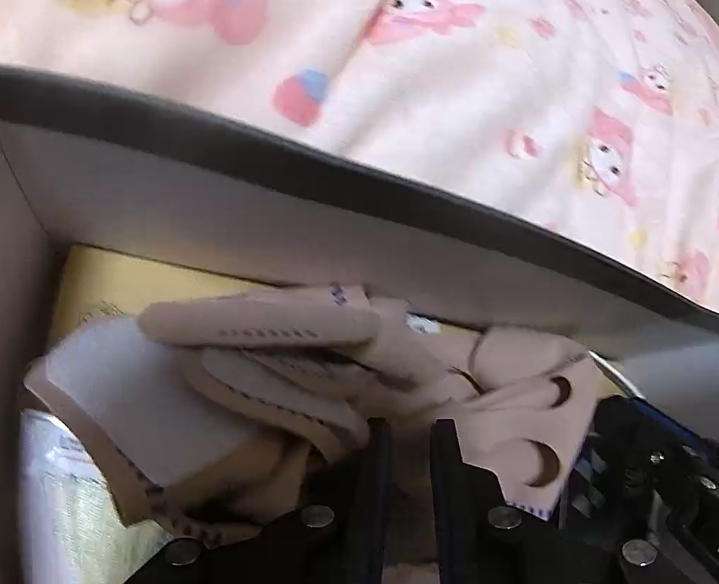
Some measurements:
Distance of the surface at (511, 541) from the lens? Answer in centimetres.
6.4 centimetres
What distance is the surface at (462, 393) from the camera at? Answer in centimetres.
12.9 centimetres
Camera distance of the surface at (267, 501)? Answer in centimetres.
9.0 centimetres
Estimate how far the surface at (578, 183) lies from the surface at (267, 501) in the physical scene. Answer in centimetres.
25.6 centimetres
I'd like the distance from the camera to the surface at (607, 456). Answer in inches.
5.5 inches
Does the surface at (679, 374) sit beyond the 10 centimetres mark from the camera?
yes
